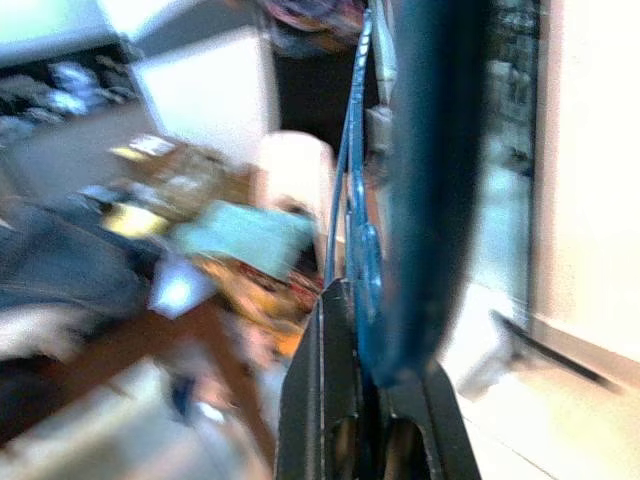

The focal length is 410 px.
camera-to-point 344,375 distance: 7.1 centimeters
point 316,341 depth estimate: 7.7 centimeters
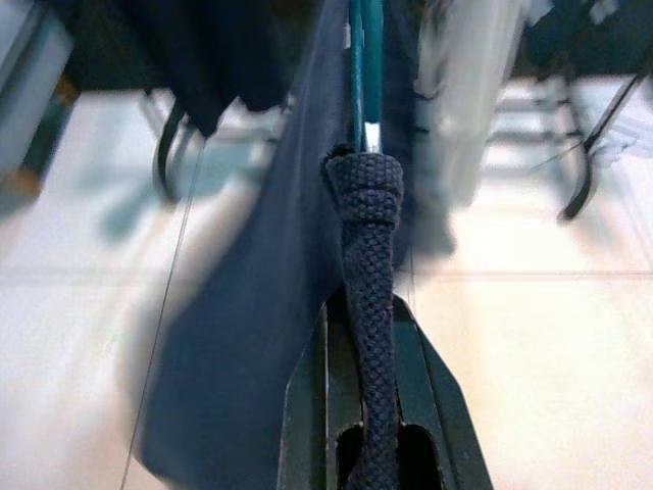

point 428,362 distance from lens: 7.3 centimeters
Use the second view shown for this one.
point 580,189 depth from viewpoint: 95.8 centimeters
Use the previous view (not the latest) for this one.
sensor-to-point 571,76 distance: 80.2 centimeters
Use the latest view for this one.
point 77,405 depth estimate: 81.4 centimeters
